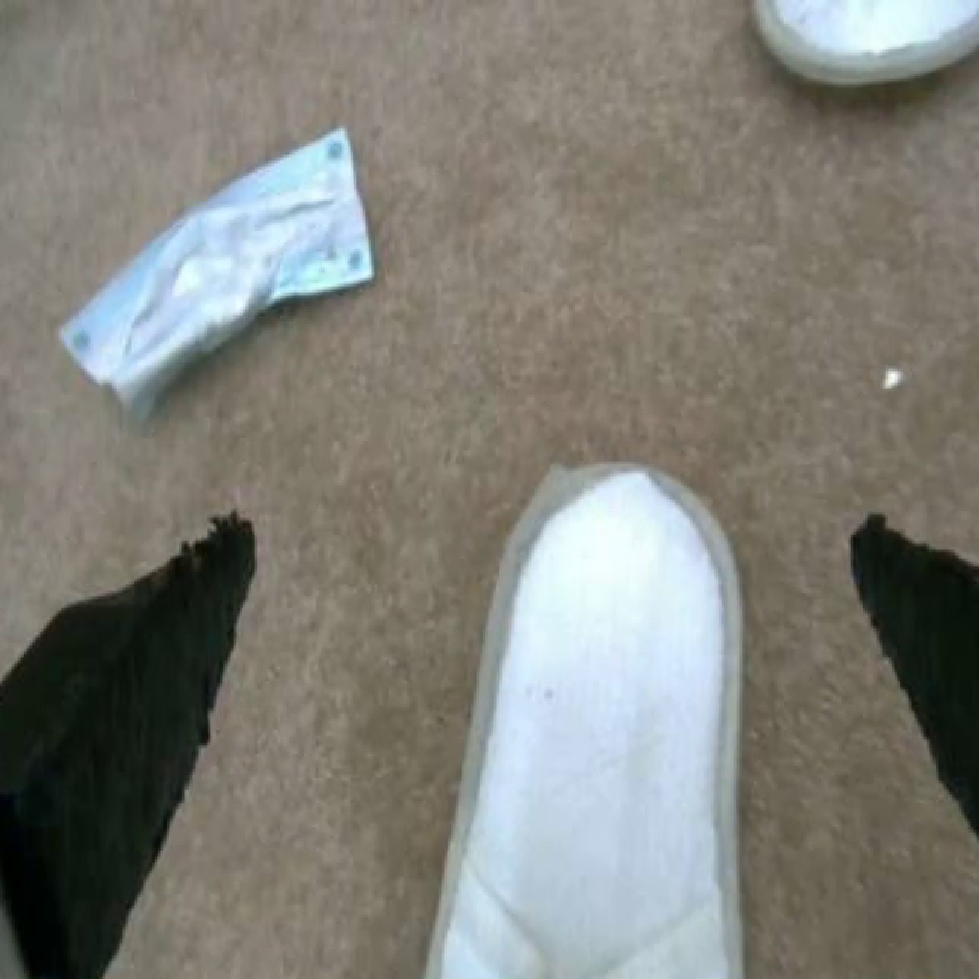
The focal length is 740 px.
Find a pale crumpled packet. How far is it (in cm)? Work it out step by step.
Position in the image: (218, 277)
Edge pixels: (75, 362), (359, 198)
Apparent size = √((359 − 75)² + (362 − 198)²) = 328 px
True size ≈ 16.1 cm
Distance = focal length × true size / apparent size = 740 × 16.1 / 328 = 36.3 cm
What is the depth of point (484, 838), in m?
0.228
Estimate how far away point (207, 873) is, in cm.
28.4
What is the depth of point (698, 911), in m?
0.221
